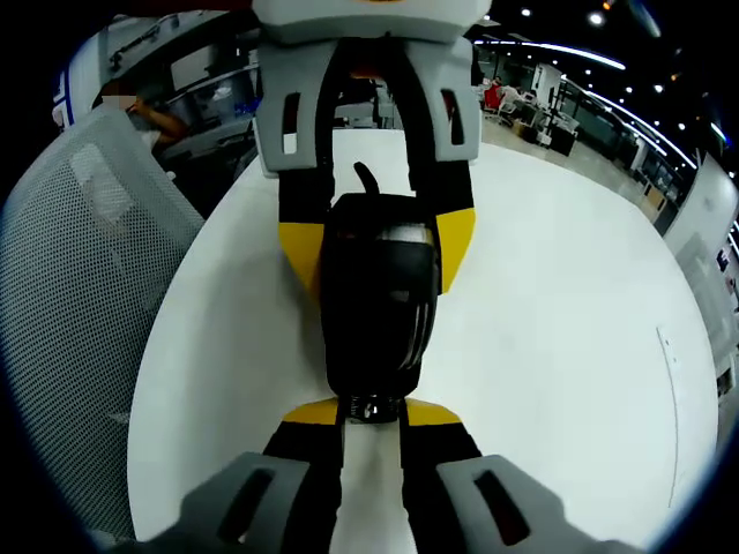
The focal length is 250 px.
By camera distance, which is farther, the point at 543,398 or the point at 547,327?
the point at 547,327

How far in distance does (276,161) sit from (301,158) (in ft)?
0.037

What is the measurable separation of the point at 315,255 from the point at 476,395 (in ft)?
0.401

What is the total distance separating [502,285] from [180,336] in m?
0.259

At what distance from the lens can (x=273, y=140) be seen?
8.3 cm

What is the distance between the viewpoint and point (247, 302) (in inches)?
6.37

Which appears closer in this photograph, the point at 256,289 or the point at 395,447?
the point at 395,447

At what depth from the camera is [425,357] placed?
0.474 ft

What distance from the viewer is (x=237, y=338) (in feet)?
0.474

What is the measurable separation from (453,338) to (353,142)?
0.349 m

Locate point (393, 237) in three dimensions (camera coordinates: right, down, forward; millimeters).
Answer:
(7, -18, 87)

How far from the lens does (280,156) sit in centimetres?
8.7

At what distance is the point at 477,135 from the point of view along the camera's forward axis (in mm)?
89

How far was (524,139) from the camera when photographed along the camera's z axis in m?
3.007

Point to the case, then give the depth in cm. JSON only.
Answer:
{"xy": [379, 290], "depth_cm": 8.5}

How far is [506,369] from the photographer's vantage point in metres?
0.139

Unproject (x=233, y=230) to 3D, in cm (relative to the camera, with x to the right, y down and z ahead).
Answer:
(-13.9, -5.5, 21.1)

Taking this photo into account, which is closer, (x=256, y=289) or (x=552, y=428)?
(x=552, y=428)
